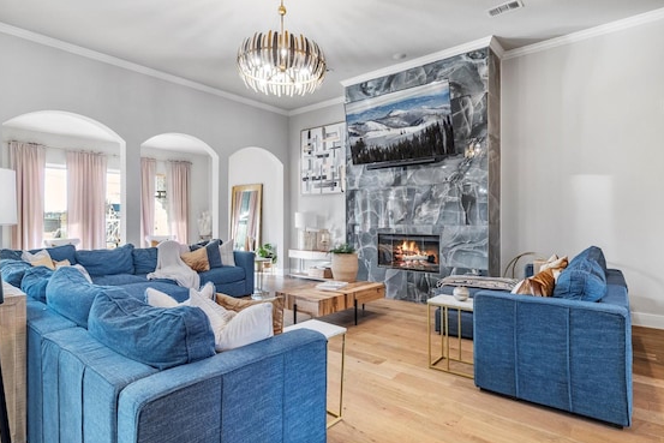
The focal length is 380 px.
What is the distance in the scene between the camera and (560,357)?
2.34 m

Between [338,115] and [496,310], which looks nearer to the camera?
[496,310]

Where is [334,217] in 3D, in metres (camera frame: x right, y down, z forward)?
(0.05, -0.07, 6.99)

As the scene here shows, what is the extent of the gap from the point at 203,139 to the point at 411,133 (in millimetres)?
3285

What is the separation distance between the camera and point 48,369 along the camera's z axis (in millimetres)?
1713

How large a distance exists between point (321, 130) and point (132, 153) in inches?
125

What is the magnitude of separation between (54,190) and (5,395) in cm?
791

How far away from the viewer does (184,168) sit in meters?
10.3

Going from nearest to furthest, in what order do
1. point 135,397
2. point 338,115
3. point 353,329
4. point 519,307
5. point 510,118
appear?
point 135,397 < point 519,307 < point 353,329 < point 510,118 < point 338,115

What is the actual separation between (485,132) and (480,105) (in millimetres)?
357

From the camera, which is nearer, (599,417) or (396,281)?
(599,417)

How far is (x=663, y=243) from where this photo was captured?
3989 millimetres

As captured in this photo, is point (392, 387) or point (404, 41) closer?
point (392, 387)

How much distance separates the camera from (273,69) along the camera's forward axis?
3307 millimetres

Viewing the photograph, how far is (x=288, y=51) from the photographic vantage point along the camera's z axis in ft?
10.5

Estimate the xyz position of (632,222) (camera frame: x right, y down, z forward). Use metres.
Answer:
(3.29, 0.01, 4.15)

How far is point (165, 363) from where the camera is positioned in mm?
1376

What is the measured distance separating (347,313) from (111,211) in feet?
23.4

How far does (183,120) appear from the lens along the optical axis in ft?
19.4

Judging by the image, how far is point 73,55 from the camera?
4789 millimetres

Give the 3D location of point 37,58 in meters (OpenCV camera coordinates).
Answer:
(-3.41, -1.90, 4.50)

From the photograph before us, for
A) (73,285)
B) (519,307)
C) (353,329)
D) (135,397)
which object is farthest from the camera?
(353,329)

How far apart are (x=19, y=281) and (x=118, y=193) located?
743cm
